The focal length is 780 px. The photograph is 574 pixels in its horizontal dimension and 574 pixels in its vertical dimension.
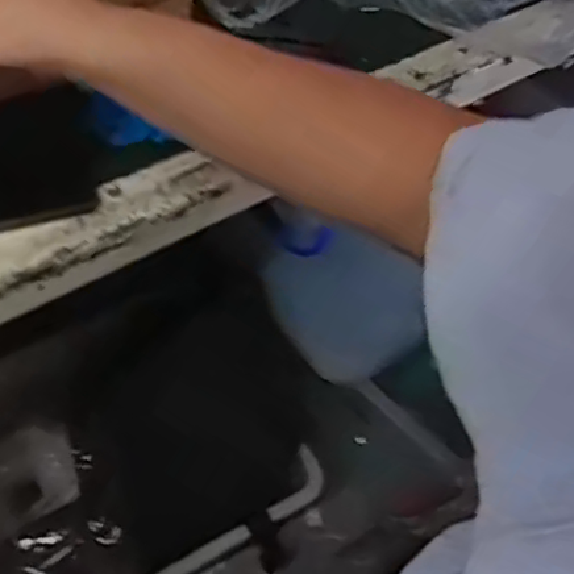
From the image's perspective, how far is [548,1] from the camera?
731 mm

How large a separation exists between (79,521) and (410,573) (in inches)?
25.77

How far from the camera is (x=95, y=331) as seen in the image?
102.2 centimetres

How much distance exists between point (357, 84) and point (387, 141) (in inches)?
1.36

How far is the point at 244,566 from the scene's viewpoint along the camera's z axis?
1.14 m

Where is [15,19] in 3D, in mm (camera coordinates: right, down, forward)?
(-134, -132, 361)

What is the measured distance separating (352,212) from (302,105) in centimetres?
7.2

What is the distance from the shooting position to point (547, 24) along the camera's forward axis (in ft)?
2.44

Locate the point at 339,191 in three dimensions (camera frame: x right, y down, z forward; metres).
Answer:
(0.028, -0.054, 0.444)

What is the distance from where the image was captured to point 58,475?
0.95 metres

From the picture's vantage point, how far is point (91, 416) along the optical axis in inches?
40.31

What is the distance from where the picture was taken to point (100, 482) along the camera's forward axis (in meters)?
1.02

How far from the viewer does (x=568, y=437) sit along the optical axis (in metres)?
0.28

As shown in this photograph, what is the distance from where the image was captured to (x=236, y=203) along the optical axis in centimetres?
59.6

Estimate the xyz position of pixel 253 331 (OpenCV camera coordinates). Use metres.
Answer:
(-0.048, 0.056, 1.044)

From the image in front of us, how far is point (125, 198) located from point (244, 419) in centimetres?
56.1

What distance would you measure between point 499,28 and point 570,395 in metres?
0.53
